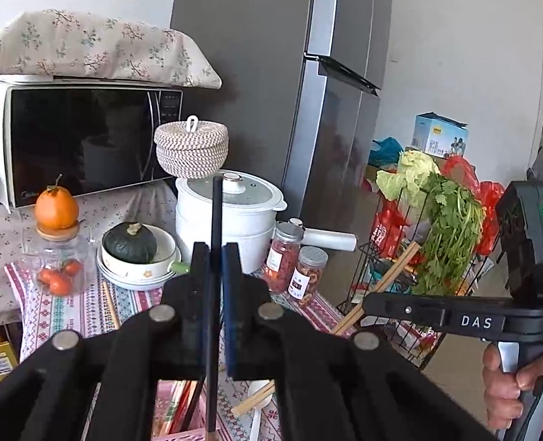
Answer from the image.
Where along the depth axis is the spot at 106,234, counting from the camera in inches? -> 21.4 inches
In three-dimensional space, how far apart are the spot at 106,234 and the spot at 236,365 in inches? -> 22.2 inches
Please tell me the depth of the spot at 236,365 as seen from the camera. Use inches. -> 2.9 inches
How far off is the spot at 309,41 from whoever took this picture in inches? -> 27.9 inches
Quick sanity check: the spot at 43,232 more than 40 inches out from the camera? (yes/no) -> no
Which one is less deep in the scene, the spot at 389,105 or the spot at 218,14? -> the spot at 218,14
